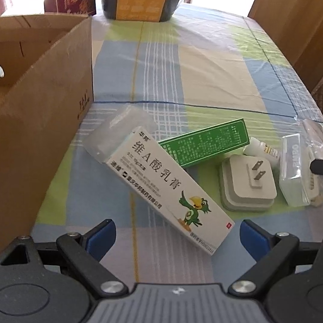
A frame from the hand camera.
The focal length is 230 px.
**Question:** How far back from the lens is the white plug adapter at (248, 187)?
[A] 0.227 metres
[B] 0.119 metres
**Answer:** [A] 0.227 metres

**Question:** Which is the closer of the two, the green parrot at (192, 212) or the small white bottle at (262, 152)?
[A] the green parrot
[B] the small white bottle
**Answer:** [A] the green parrot

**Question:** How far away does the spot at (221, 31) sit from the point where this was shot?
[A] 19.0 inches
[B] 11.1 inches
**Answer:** [A] 19.0 inches

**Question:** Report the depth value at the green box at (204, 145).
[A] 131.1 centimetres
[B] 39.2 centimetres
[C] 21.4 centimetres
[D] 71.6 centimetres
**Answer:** [C] 21.4 centimetres

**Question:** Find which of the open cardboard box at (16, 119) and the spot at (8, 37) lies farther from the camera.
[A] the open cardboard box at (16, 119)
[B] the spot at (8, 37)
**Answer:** [B] the spot at (8, 37)

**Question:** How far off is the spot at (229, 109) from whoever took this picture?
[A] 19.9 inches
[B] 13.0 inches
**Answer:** [B] 13.0 inches

